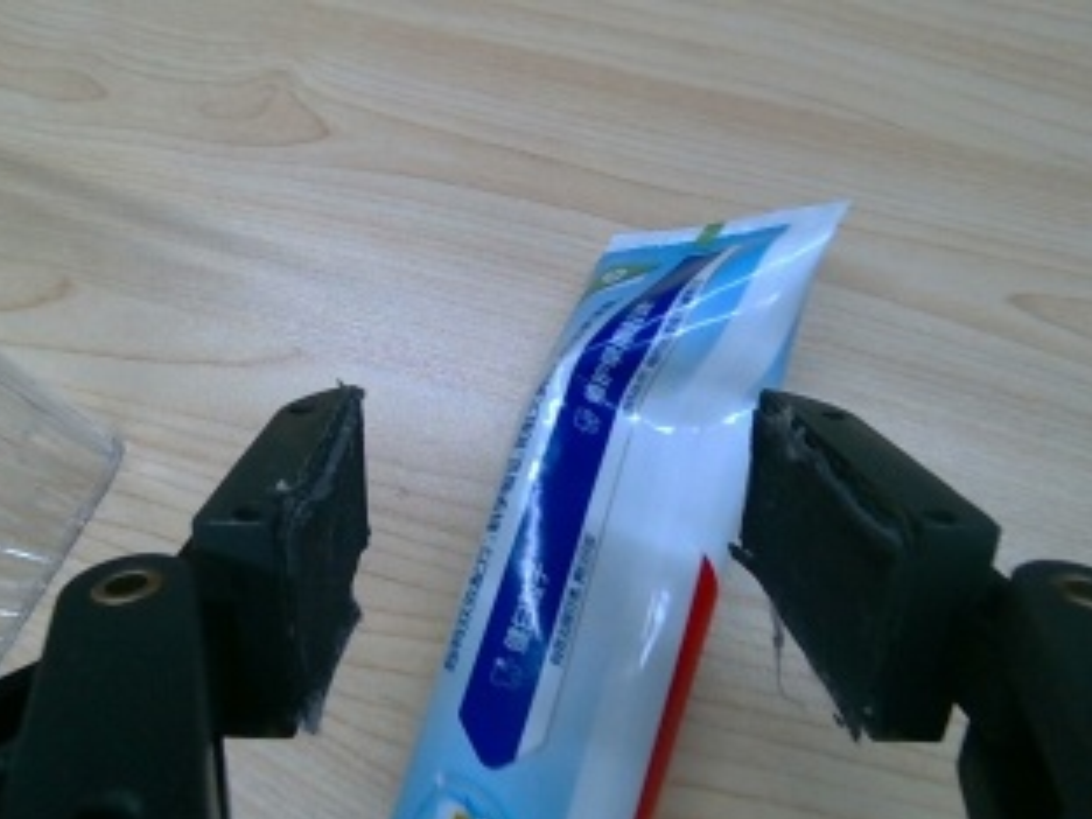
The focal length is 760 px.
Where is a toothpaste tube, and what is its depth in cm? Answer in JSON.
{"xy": [614, 526], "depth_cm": 13.3}
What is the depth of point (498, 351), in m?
0.177
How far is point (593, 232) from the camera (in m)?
0.186
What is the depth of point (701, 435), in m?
0.139
